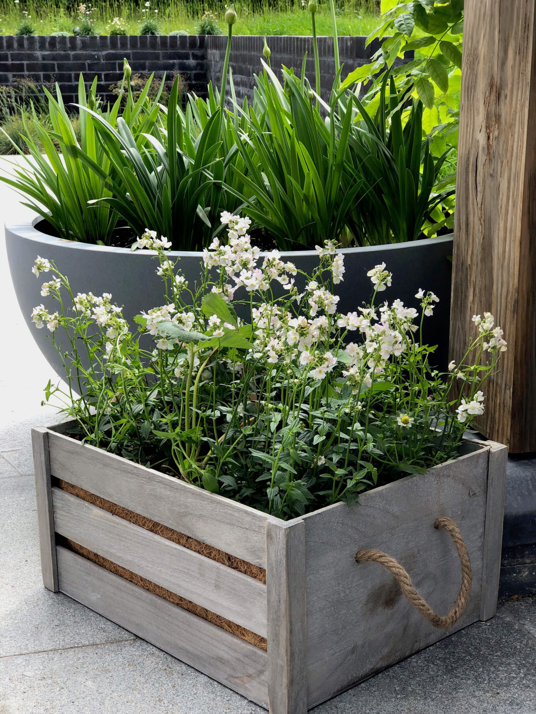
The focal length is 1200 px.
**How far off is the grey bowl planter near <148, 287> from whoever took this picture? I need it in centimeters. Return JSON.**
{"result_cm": 184}

